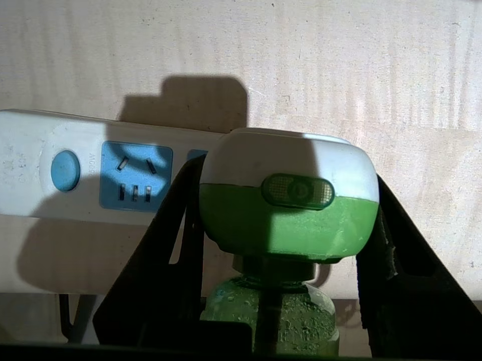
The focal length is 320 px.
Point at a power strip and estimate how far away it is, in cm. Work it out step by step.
Position in the image: (80, 168)
Edges: (97, 221), (106, 120)
Span in pixels = sqrt((106 - 97)**2 + (221 - 120)**2) = 101 px
Physical span ~ 5.4 cm
Depth = focal length * physical span / span in pixels = 320 * 5.4 / 101 = 17.1 cm
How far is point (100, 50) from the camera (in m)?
0.177
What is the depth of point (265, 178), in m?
0.082
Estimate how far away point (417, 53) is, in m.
0.199
